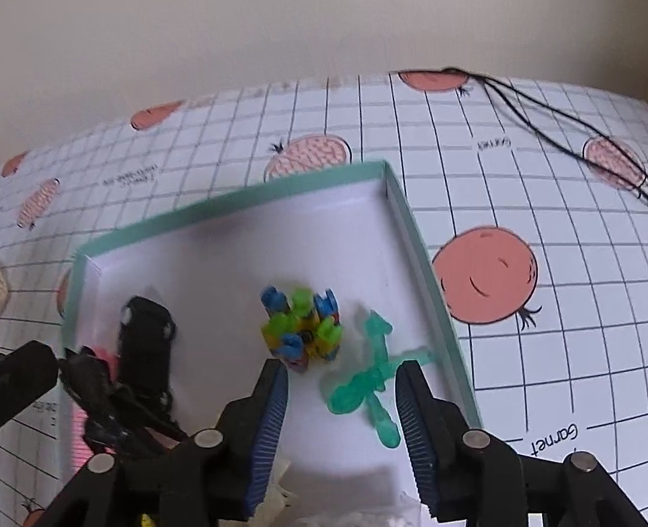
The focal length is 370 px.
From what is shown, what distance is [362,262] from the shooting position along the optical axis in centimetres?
21.7

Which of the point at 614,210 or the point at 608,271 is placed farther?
the point at 614,210

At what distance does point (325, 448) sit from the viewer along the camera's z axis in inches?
6.64

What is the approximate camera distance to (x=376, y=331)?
0.601 feet

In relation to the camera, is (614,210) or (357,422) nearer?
(357,422)

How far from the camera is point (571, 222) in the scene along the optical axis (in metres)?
0.21

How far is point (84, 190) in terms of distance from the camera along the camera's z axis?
0.31 metres

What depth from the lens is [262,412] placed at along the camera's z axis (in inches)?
3.49

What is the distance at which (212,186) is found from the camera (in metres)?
0.28

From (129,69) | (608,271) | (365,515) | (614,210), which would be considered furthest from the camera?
(129,69)

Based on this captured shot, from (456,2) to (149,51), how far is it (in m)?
0.33

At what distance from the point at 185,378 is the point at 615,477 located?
0.838 ft

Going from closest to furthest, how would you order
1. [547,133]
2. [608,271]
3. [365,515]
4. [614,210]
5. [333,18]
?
[365,515], [608,271], [614,210], [547,133], [333,18]

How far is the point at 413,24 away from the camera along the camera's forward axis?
1.007 ft

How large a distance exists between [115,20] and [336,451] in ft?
1.52

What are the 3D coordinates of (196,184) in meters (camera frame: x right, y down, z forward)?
(-0.103, -0.064, 0.281)

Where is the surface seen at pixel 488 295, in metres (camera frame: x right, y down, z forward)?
(0.095, 0.018, 0.197)

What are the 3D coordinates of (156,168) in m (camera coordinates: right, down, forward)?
(-0.152, -0.086, 0.303)

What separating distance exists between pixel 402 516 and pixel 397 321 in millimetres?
103

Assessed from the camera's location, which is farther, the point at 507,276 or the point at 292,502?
the point at 507,276

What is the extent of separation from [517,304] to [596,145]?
0.594ft

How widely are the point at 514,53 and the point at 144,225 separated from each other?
1.275 ft

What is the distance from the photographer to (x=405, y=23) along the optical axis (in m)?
0.31
